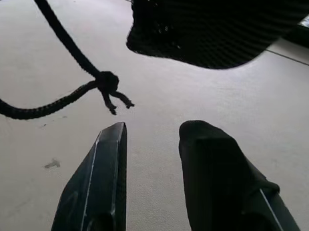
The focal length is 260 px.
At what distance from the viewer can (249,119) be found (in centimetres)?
19.3

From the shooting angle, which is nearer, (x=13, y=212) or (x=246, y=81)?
(x=13, y=212)

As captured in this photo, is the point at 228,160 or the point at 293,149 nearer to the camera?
the point at 228,160

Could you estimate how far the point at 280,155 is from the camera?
0.170 m

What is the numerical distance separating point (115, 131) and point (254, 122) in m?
0.134

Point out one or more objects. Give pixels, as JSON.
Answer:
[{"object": "knot", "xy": [107, 81]}]

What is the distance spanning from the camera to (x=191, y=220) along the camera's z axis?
7.9cm

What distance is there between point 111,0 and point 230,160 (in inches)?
12.67

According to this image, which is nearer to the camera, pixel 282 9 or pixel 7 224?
pixel 282 9

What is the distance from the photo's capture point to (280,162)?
0.547 ft

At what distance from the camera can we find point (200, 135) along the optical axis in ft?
0.268

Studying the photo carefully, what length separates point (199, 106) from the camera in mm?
194

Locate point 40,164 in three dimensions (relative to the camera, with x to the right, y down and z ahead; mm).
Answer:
(-65, 28, 146)

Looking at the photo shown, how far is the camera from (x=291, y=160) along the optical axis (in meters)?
0.169

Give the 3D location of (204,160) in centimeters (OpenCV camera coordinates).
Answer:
(1.3, 1.2, 7.2)

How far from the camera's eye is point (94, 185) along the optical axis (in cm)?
6.2

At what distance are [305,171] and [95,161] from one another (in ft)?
0.465
